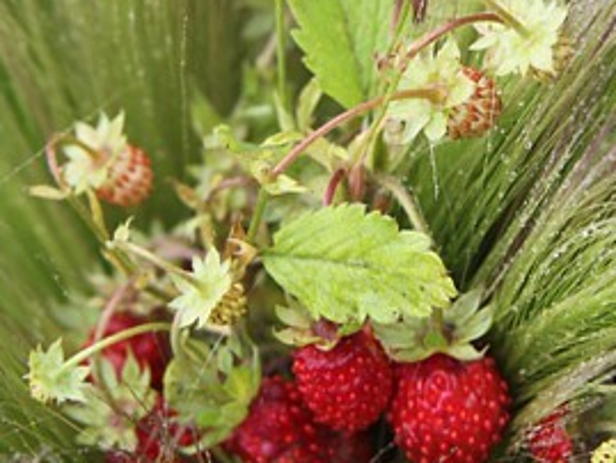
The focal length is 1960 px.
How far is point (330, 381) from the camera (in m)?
0.206
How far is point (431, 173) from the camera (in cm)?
21.3
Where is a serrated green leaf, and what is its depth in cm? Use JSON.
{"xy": [340, 1], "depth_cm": 20.6}
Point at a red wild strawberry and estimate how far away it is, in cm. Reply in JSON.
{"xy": [449, 416], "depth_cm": 20.3}
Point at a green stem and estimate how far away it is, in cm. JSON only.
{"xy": [278, 19], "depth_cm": 21.2}
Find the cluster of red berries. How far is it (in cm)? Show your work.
Location: (353, 406)
Edge pixels: (234, 432), (509, 406)
Apparent size = √((509 − 234)² + (432 − 406)²) = 276 px
Real size ≈ 2.9 cm
Distance from the camera = focal length × real size / apparent size = 1960 × 2.9 / 276 = 20.6 cm
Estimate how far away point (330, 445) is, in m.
0.214
